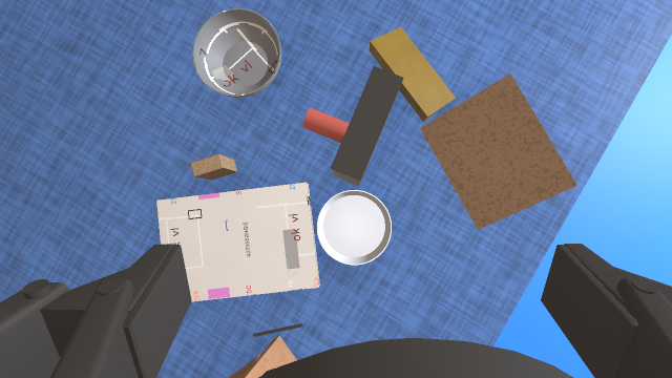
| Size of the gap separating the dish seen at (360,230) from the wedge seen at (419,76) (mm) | 110 millimeters |
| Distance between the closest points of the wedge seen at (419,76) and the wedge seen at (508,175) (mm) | 4 millimeters |
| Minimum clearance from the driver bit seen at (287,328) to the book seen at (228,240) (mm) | 44 millimeters |
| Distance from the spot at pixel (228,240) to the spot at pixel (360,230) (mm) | 157 millimeters |
